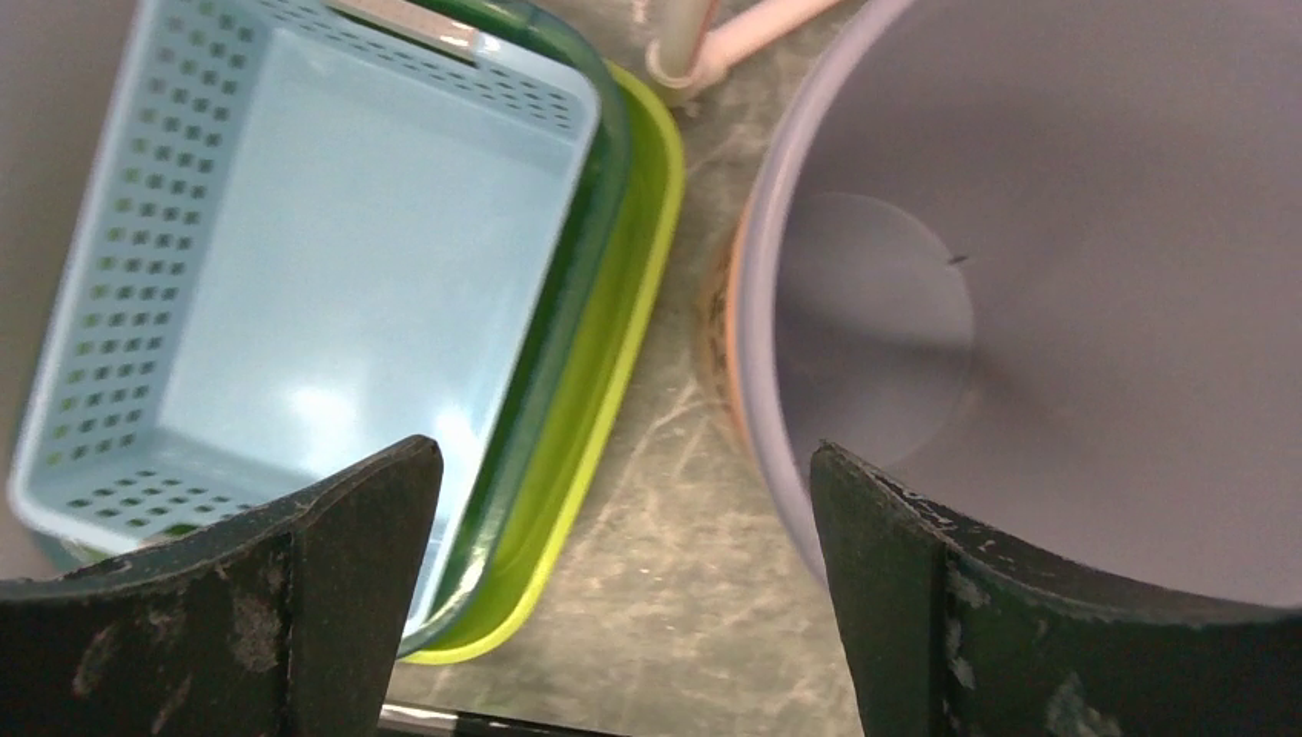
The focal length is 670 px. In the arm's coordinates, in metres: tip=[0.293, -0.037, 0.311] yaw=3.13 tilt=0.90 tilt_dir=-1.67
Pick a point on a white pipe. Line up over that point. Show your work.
White pipe: at (690, 57)
Spot straight below the gripper: (594, 404)
Gap right in the picture ≈ 0.052 m
Gap up in the picture ≈ 0.198 m
Picture right, in the arm's axes = (cos(yaw), sin(yaw)) = (cos(3.13), sin(3.13)) = (-1.000, 0.012)
Picture up, in the arm's axes = (-sin(yaw), cos(yaw)) = (-0.012, -1.000)
Move = gap right · picture right + gap up · picture up = 0.052 · (-1.000, 0.012) + 0.198 · (-0.012, -1.000) = (-0.054, -0.197) m
Goal = tip + move = (0.293, -0.037) + (-0.054, -0.197) = (0.239, -0.234) m
Length of the move = √((-0.054)² + (-0.197)²) = 0.204 m
Lined up already (within 0.02 m)? 0.204 ≥ 0.02, so no
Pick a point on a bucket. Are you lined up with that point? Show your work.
Bucket: at (1006, 298)
Spot straight below the gripper: (594, 404)
Gap right in the picture ≈ 0.260 m
Gap up in the picture ≈ 0.068 m
Picture right, in the arm's axes = (cos(yaw), sin(yaw)) = (cos(3.13), sin(3.13)) = (-1.000, 0.012)
Picture up, in the arm's axes = (-sin(yaw), cos(yaw)) = (-0.012, -1.000)
Move = gap right · picture right + gap up · picture up = 0.260 · (-1.000, 0.012) + 0.068 · (-0.012, -1.000) = (-0.261, -0.065) m
Goal = tip + move = (0.293, -0.037) + (-0.261, -0.065) = (0.032, -0.102) m
Length of the move = √((-0.261)² + (-0.065)²) = 0.269 m
Lined up (within 0.02 m)? 0.269 ≥ 0.02, so no
